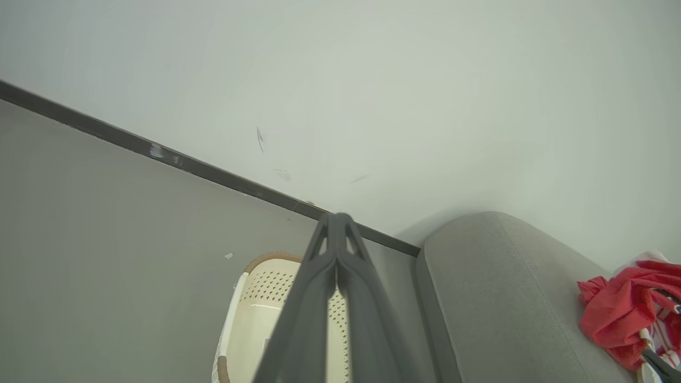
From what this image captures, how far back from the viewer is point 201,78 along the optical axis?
1.558ft

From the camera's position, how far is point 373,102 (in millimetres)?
508

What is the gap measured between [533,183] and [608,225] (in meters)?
0.376

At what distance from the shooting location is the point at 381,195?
0.687 metres

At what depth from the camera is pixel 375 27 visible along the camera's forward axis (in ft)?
1.369

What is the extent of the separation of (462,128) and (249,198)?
51.4 centimetres

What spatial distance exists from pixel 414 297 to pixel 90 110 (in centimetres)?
90.0

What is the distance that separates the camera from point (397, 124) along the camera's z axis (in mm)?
543

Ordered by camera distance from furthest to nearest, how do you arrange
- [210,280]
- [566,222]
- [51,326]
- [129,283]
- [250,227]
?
[566,222] > [250,227] > [210,280] > [129,283] > [51,326]

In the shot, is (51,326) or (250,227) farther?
(250,227)

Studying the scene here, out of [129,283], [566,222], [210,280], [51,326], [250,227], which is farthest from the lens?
[566,222]

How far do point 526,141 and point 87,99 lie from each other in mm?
920

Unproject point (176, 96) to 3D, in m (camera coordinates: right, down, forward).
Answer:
(-0.313, -0.171, 0.498)

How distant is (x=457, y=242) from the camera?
65.2cm

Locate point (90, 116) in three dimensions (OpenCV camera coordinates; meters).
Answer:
(-0.513, -0.142, 0.519)

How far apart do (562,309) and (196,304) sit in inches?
25.49

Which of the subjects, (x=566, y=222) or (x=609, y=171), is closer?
(x=609, y=171)

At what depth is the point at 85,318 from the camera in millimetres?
346

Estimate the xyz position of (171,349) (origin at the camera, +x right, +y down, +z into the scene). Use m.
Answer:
(-0.249, 0.247, 0.378)

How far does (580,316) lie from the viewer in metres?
0.447

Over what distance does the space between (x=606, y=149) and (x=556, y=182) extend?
0.404ft

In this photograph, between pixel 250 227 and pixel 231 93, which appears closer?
pixel 231 93

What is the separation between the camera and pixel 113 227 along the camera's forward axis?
43.7 centimetres
